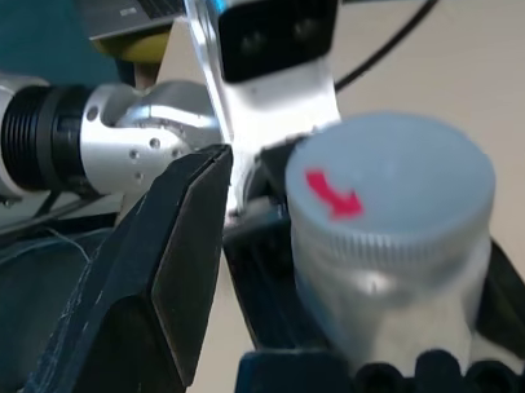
Side to side, the width of the ribbed grey cap is about 5.2 cm.
The distance separating the red arrow located at (345,204) and the ribbed grey cap located at (392,190) is roughly 1.3 cm.
The camera sees the red arrow at a depth of 12.6 cm.
